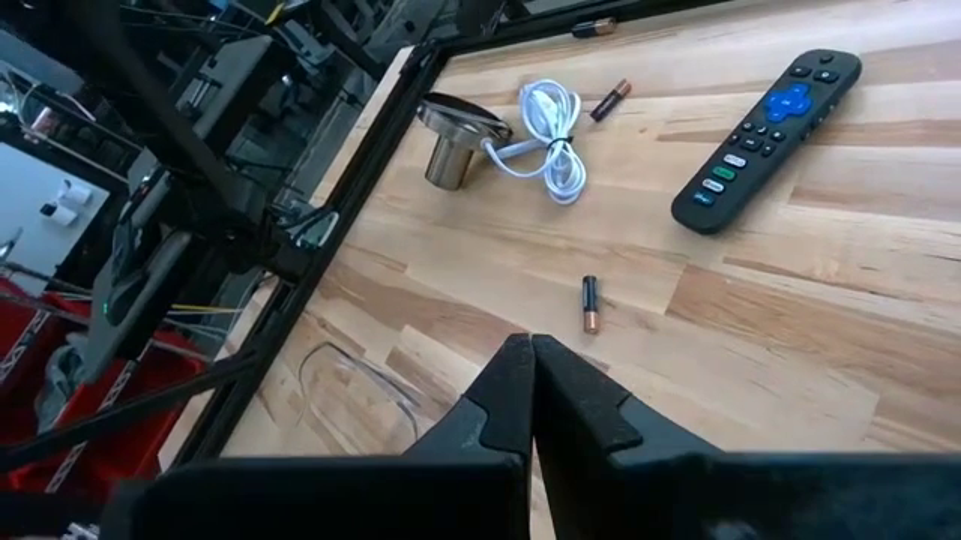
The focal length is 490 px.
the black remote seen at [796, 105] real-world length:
0.142 metres
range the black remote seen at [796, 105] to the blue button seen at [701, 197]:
0.078 metres
